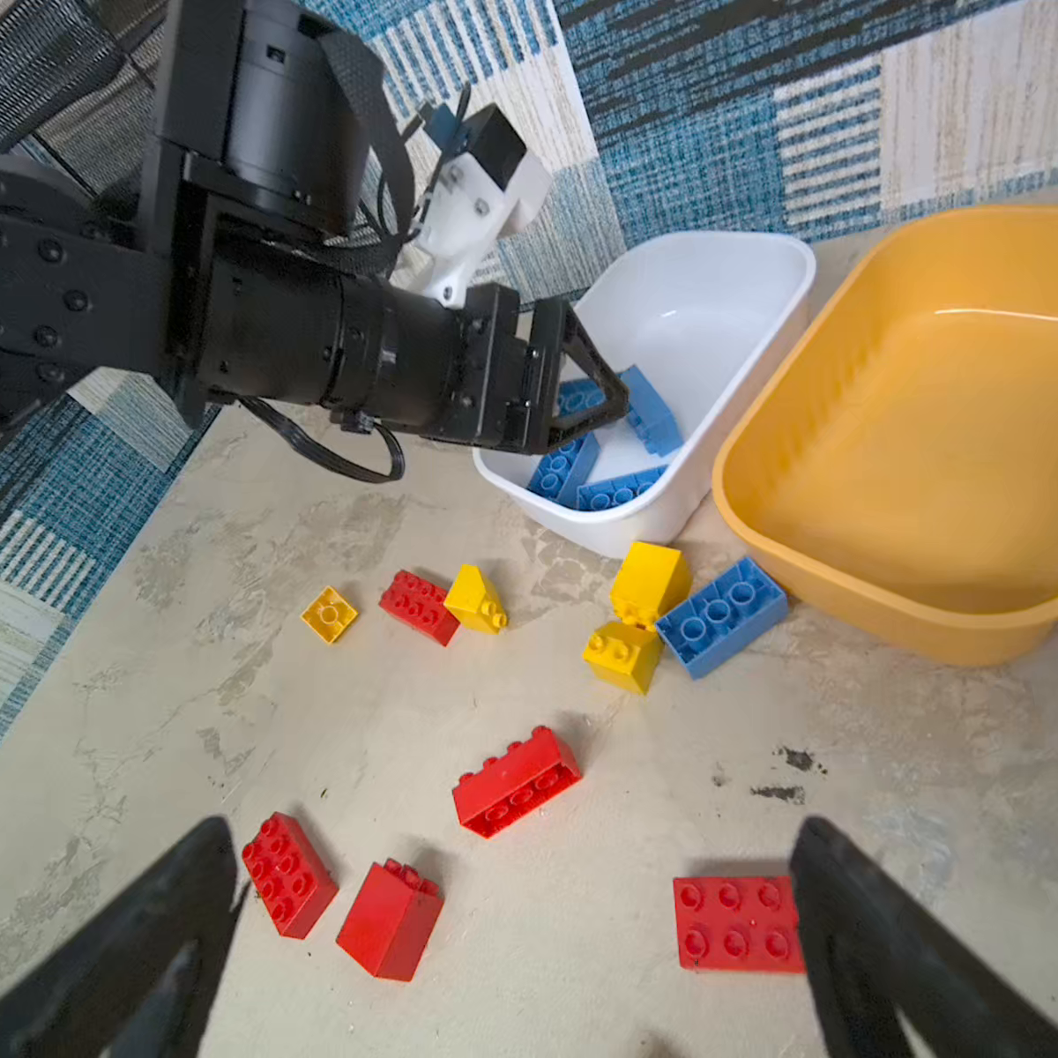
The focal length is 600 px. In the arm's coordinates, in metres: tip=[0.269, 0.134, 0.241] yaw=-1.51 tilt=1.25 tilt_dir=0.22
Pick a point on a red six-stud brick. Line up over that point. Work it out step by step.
Red six-stud brick: at (731, 921)
Where the gripper would land: (746, 1008)
Offset right in the image ≈ 0.004 m
Offset up in the image ≈ 0.026 m
Image right, in the arm's axes = (cos(yaw), sin(yaw)) = (cos(-1.51), sin(-1.51)) = (0.061, -0.998)
Image up, in the arm's axes = (-sin(yaw), cos(yaw)) = (0.998, 0.061)
Move = offset right × image right + offset up × image up = 0.004 × (0.061, -0.998) + 0.026 × (0.998, 0.061) = (0.026, -0.002) m
Goal = tip + move = (0.269, 0.134) + (0.026, -0.002) = (0.295, 0.132) m
Distance to move = √(0.026² + (-0.002)²) = 0.026 m
Lined up already (within 0.02 m)? 0.026 ≥ 0.02, so no
